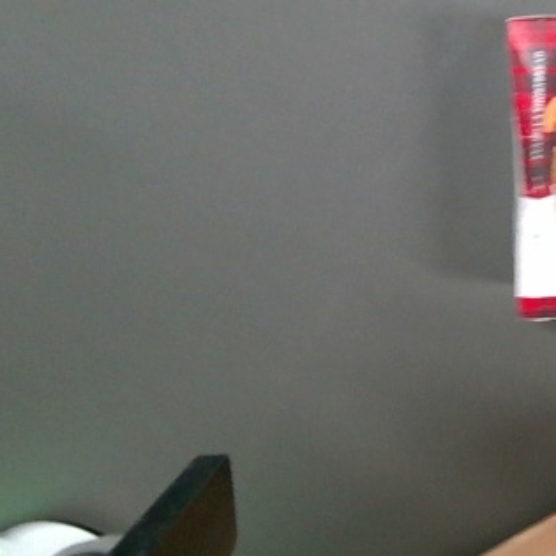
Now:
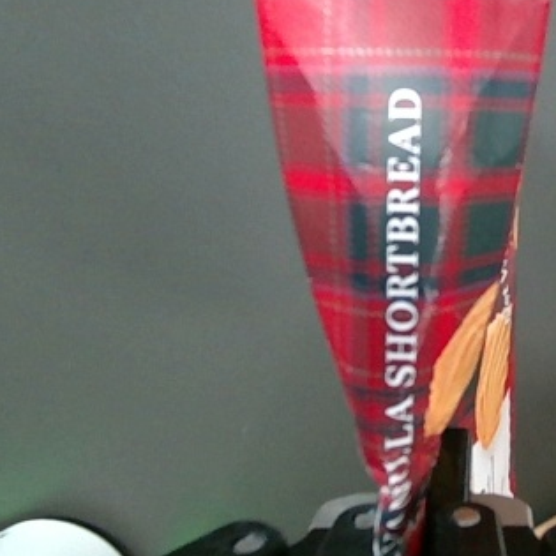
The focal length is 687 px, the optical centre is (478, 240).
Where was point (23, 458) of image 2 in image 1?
[41, 465]
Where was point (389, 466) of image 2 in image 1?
moved
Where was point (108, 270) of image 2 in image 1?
[146, 291]
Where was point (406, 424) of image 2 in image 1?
moved
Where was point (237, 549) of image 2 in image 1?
on the gripper
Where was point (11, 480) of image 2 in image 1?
[25, 488]
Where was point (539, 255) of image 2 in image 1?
hidden
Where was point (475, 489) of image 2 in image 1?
moved
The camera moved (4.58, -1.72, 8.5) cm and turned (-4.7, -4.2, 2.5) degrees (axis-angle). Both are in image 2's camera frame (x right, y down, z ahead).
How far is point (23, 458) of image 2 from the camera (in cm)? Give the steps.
Match in image 1: (41, 465)
Lens distortion: small
With the camera's turn undone = (41, 465) rotated by (4.7, 4.2, -2.5) degrees = (126, 413)
Parallax in x = 126 - 23 = 103 px
Pixels from centre = 126 - 478 = -352 px
Depth = (focal length × move right - pixels from centre × move ahead) / parallax = (687 × 4.58 - (-352) × 8.5) / 103 = (3146.46 - (-2992)) / 103 = 6138.46 / 103 = 59.6 cm
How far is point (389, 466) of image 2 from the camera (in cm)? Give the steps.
Match in image 1: it moved, so can't triangulate
Depth by eye ≈ 10.1 cm
